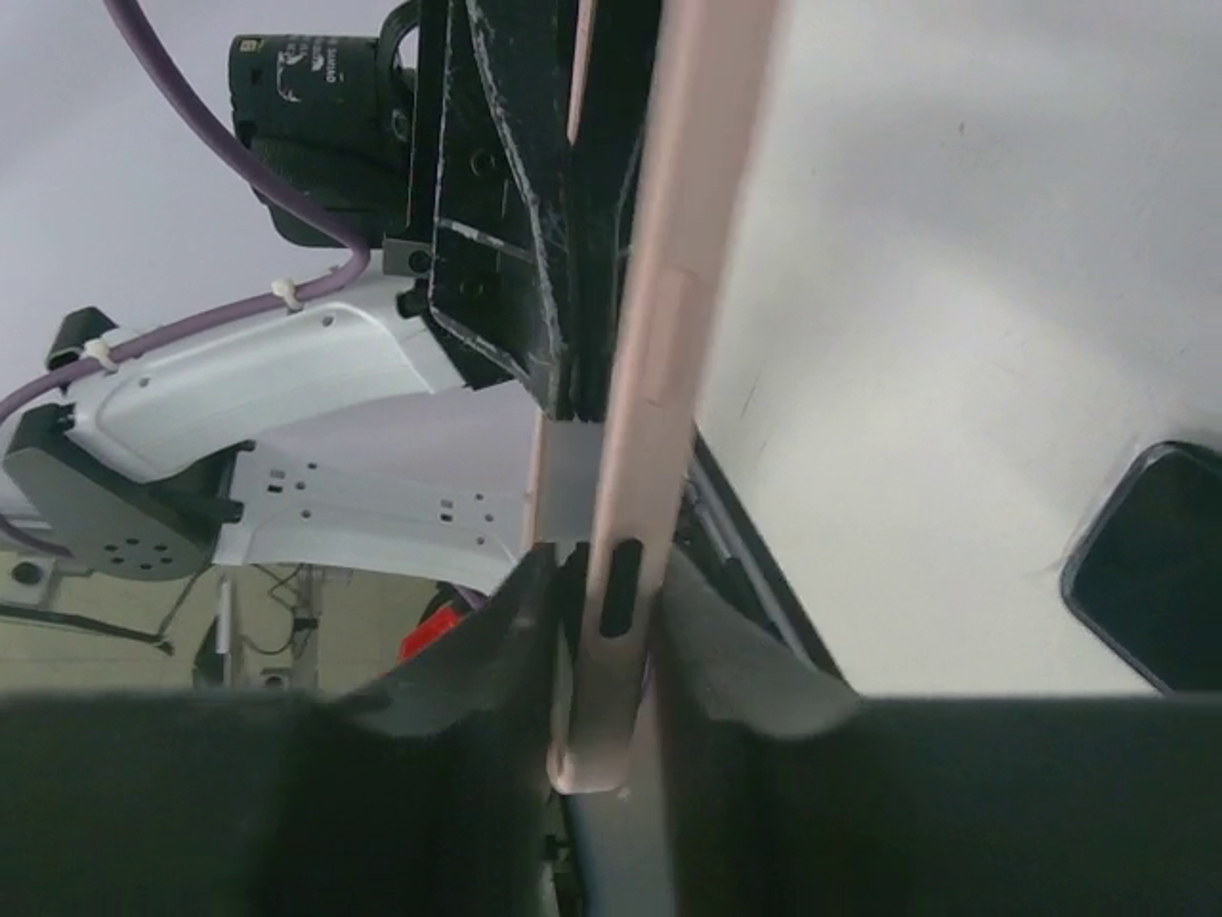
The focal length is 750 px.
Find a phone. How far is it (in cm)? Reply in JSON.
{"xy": [1142, 574], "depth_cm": 26.0}
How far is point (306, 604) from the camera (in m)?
0.922
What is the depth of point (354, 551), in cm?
45.6
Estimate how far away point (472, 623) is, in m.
0.099
